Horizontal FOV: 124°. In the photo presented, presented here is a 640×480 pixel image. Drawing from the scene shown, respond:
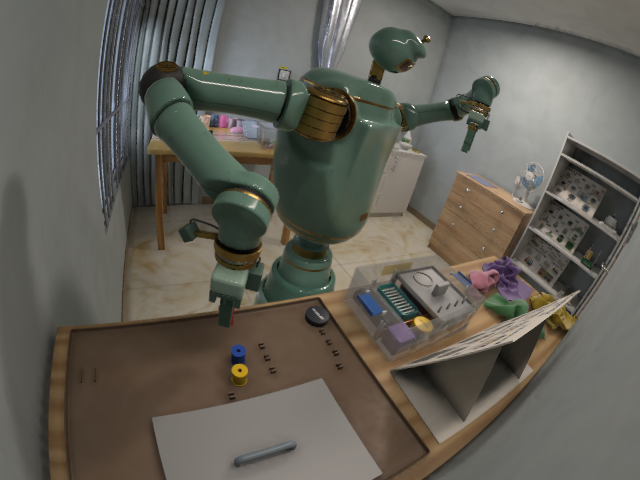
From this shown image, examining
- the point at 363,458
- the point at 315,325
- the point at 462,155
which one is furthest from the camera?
the point at 462,155

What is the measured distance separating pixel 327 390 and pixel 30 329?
0.562m

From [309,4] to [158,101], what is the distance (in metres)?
2.466

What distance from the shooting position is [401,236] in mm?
3017

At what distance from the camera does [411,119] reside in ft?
3.095

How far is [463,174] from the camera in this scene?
8.137 ft

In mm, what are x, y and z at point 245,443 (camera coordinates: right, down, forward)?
(-114, 312, 372)

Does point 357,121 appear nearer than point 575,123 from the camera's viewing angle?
Yes

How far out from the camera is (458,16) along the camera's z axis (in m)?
2.536

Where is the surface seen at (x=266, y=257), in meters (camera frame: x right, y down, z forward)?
(-0.398, 0.130, 2.183)

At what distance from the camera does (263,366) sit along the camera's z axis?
0.520 m

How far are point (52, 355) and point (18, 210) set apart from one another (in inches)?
11.64

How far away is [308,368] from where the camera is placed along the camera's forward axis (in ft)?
1.771

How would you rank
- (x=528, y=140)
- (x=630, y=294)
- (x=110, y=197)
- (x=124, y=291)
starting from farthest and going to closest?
(x=528, y=140)
(x=124, y=291)
(x=110, y=197)
(x=630, y=294)

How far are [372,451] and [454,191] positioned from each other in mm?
2598

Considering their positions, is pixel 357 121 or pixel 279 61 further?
pixel 279 61

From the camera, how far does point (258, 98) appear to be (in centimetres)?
48.5

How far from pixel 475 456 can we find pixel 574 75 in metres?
3.023

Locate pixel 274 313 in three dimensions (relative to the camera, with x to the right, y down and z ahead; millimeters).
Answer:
(-102, 165, 647)

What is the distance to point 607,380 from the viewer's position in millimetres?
86

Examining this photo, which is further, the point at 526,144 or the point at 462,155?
the point at 462,155

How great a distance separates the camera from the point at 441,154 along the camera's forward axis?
315.2 centimetres

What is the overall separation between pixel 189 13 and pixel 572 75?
10.606 ft
